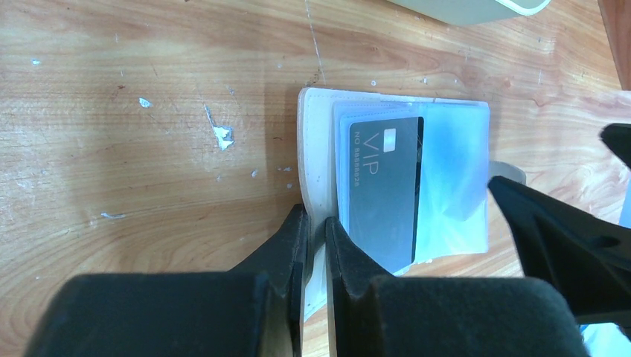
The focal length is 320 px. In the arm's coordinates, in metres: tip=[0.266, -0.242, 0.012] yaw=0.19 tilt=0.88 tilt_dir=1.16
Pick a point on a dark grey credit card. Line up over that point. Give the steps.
Dark grey credit card: at (386, 140)
Going straight down, the gripper lands at: (310, 217)
Offset right in the picture ≈ 0.036 m
Offset up in the picture ≈ 0.037 m
Picture right, in the arm's axes = (cos(yaw), sin(yaw)) = (cos(0.19), sin(0.19)) = (0.982, 0.189)
Picture up, in the arm's axes = (-sin(yaw), cos(yaw)) = (-0.189, 0.982)
Move = offset right · picture right + offset up · picture up = 0.036 · (0.982, 0.189) + 0.037 · (-0.189, 0.982) = (0.028, 0.043) m
Target = tip + move = (0.266, -0.242) + (0.028, 0.043) = (0.294, -0.199) m
Distance to move = √(0.028² + 0.043²) = 0.051 m
Lined up to begin with (within 0.02 m)? 0.051 ≥ 0.02, so no
